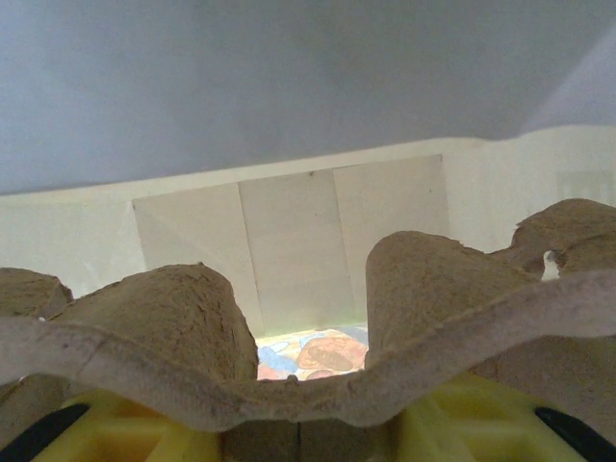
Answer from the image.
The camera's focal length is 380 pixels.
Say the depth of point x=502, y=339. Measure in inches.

Approximately 2.5 inches.

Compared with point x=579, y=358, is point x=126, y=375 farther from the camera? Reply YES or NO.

NO.

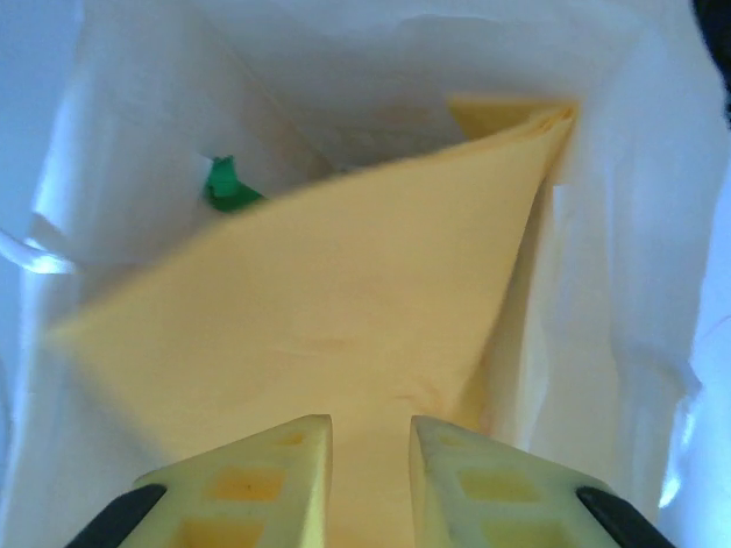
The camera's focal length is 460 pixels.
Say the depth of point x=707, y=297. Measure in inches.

Approximately 12.4 inches.

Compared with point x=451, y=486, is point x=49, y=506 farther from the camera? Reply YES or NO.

YES.

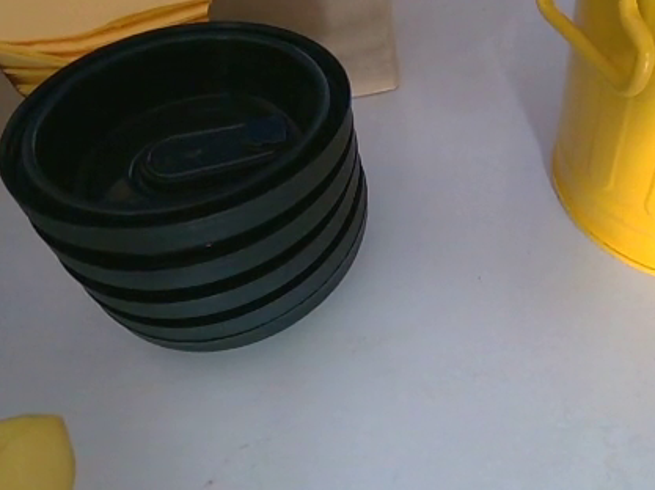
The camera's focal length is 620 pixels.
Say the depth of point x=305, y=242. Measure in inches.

Approximately 6.2 inches.

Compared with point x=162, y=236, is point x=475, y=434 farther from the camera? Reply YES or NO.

YES.

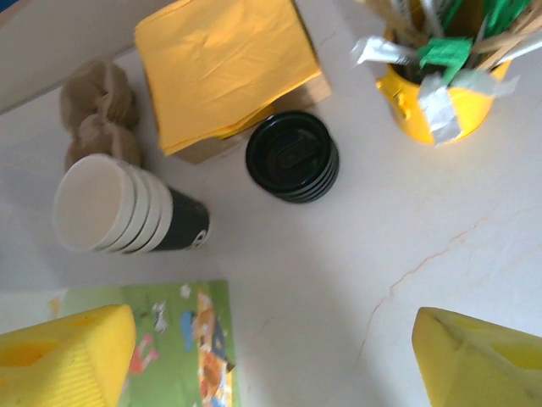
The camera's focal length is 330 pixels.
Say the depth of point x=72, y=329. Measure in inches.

Approximately 3.0 inches.

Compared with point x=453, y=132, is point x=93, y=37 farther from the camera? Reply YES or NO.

YES.

